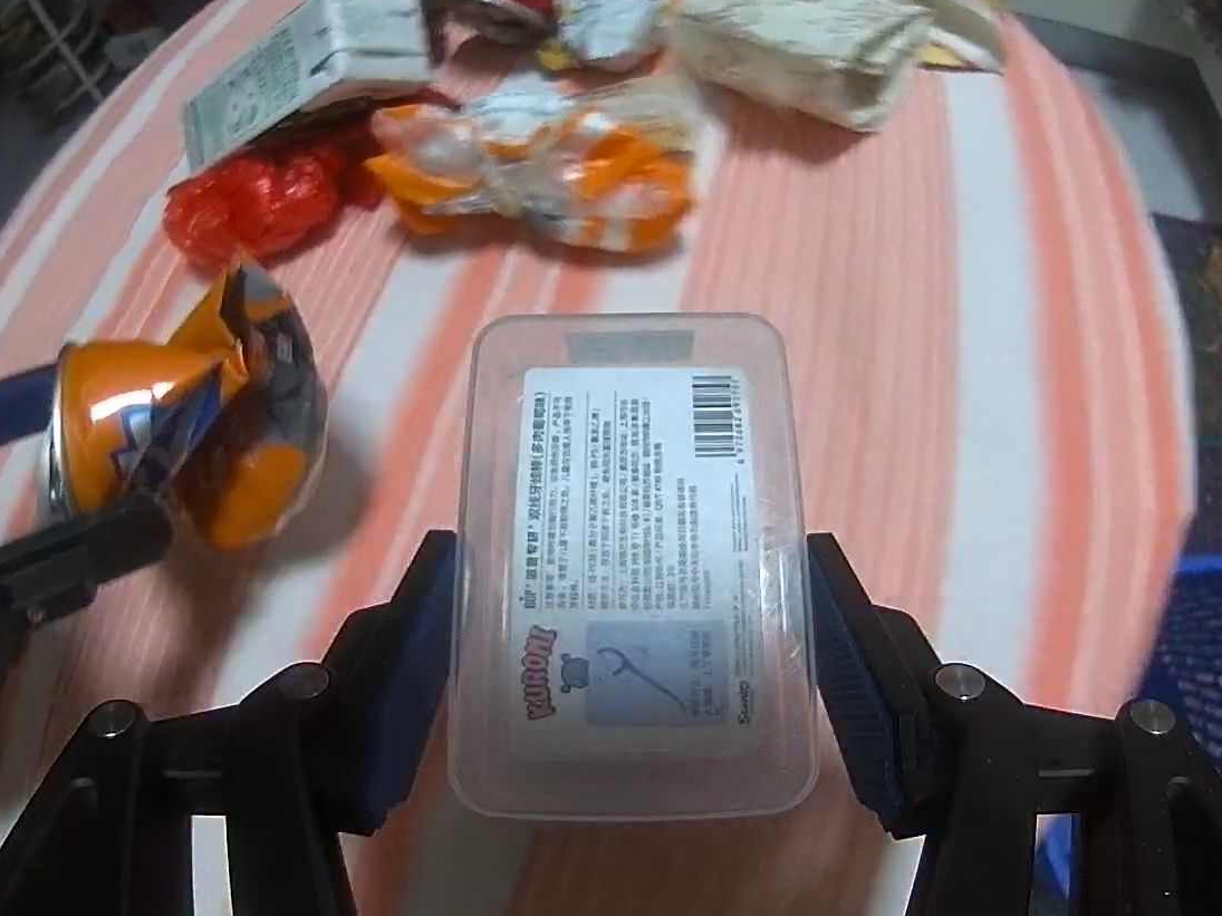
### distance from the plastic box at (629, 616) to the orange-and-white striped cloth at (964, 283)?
About 0.155 meters

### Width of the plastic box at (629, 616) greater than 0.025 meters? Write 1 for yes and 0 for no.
1

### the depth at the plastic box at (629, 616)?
About 0.095 meters

